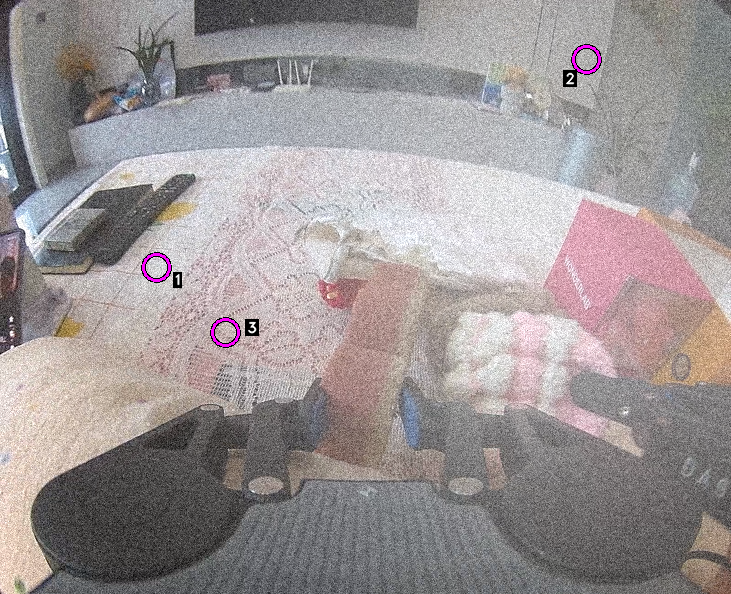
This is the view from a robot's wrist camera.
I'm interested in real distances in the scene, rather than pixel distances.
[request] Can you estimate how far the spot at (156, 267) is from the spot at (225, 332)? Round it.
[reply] about 14 cm
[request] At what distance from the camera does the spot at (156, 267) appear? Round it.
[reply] about 32 cm
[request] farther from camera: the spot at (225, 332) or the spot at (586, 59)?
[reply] the spot at (586, 59)
